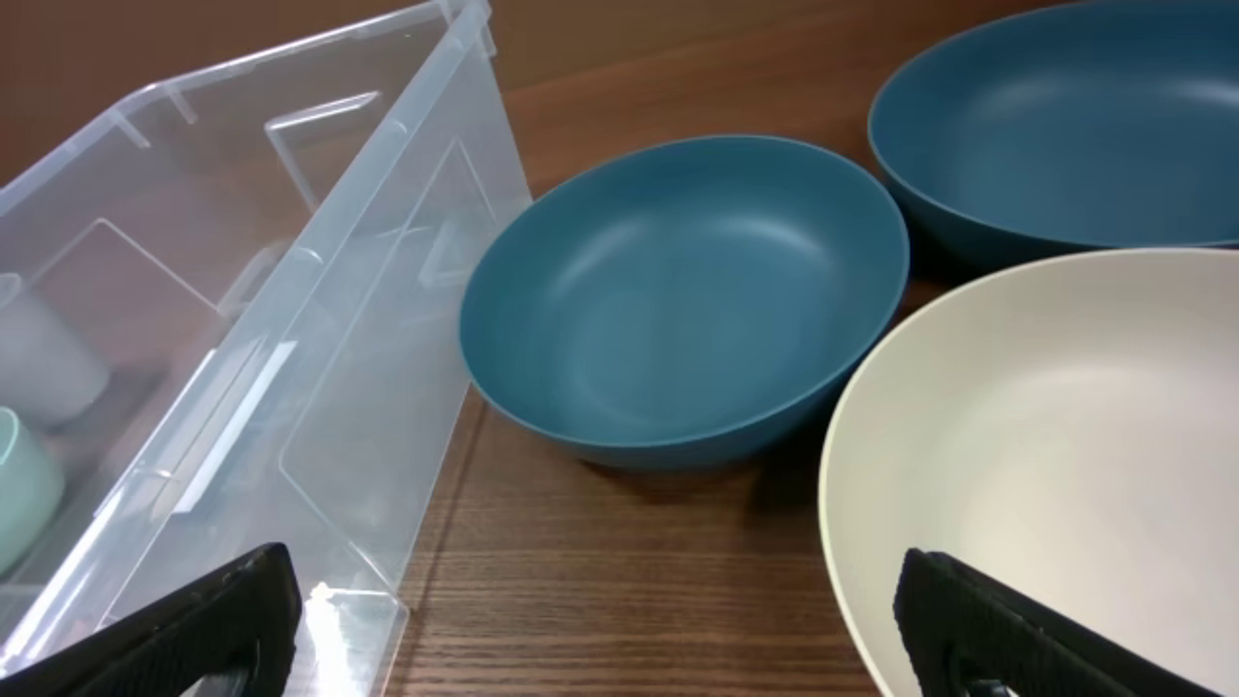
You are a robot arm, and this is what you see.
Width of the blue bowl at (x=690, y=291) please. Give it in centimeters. Something like 19.1 cm.
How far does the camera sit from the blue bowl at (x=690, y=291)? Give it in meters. The blue bowl at (x=690, y=291) sits about 0.336 m away.
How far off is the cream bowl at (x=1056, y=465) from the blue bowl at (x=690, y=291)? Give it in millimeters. Best guess: 179 mm.
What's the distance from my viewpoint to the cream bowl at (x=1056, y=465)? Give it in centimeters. Approximately 22.0 cm.
